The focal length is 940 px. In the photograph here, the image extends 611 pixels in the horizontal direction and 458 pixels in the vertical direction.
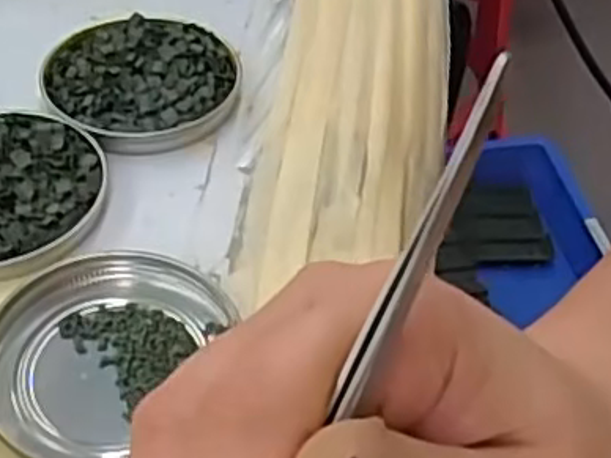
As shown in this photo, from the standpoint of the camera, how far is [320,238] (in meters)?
0.327

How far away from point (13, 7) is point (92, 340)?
205 millimetres

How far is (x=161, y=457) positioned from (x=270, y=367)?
2.4 centimetres

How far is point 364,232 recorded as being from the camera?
0.332m

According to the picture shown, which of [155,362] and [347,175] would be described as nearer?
[155,362]

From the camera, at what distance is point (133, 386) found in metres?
0.279

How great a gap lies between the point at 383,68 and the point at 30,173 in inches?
5.89

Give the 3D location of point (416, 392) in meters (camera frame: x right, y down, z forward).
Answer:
(0.018, 0.028, 0.160)

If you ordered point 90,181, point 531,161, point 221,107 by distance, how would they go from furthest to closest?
point 531,161 → point 221,107 → point 90,181

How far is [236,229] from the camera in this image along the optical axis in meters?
0.329

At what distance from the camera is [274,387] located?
140mm

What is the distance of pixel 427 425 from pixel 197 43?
25.2cm

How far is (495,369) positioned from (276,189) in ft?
0.594

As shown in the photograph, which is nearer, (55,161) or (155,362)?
(155,362)

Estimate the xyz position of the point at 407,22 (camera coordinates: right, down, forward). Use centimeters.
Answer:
(4.4, -9.1, 41.5)

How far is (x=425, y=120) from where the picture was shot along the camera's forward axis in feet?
1.235

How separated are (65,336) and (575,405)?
16.6 centimetres

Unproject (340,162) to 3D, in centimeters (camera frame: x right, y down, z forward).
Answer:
(1.3, -2.4, 34.8)

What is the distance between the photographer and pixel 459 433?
166 millimetres

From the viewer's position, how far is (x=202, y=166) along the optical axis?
0.352m

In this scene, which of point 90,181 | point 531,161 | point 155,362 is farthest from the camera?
point 531,161

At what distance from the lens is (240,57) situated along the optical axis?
1.285ft

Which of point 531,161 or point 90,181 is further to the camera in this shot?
point 531,161
